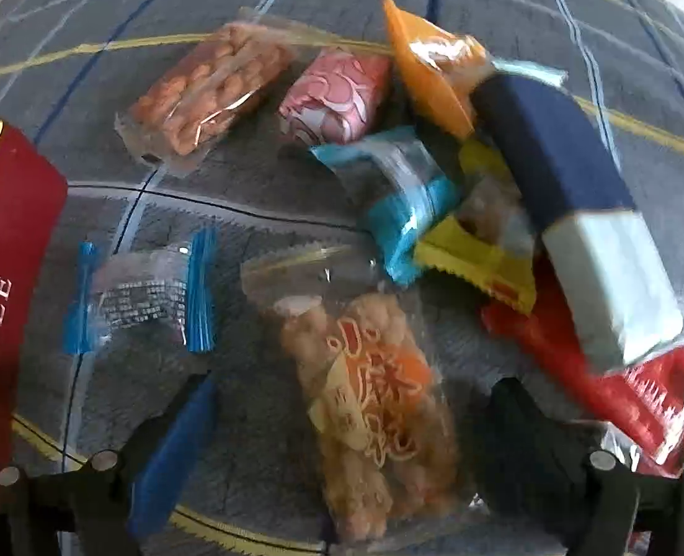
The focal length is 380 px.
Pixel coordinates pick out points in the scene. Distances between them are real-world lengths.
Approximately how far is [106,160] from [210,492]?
0.178 meters

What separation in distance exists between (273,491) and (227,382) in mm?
44

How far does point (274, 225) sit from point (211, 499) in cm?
11.4

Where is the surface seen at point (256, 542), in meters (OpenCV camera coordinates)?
(-0.033, 0.098, 0.115)

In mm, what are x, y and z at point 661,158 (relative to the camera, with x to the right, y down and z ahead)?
(212, -80, 179)

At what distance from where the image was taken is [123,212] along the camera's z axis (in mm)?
165

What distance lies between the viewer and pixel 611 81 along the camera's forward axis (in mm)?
204

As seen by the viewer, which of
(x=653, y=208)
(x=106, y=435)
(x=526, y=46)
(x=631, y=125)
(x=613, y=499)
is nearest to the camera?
(x=613, y=499)

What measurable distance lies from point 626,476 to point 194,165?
7.74 inches

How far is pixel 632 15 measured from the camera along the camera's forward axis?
25.0 cm

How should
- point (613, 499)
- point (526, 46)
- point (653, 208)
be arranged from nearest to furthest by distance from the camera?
point (613, 499)
point (653, 208)
point (526, 46)

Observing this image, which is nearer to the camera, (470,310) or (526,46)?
(470,310)

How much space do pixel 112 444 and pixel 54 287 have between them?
8.3cm

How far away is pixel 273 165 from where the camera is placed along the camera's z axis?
0.171 meters

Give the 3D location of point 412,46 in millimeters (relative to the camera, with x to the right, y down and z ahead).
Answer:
(30, -102, 144)

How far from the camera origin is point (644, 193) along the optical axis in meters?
0.169

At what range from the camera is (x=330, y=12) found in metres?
0.216

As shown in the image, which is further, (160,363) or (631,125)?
(631,125)

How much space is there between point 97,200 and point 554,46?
1.038 feet

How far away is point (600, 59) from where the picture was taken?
21.3 centimetres

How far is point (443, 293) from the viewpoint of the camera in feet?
0.470

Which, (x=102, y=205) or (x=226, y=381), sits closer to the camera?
(x=226, y=381)

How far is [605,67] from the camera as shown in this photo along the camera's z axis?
21.0cm
